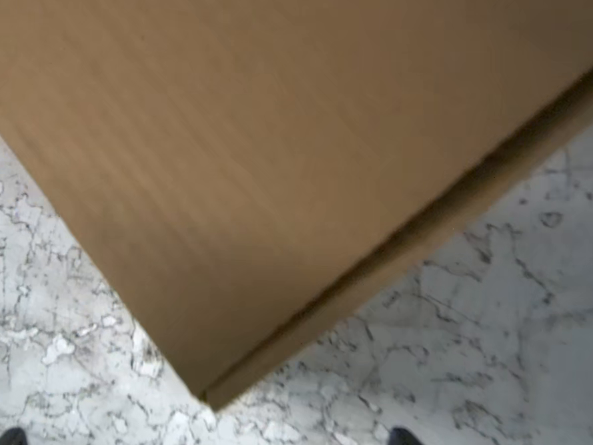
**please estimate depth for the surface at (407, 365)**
5.7 inches

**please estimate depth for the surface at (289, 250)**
3.3 inches

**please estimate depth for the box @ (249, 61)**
3.2 inches

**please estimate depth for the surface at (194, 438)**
5.7 inches

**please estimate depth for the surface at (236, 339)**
3.3 inches

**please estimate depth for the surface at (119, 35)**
3.3 inches

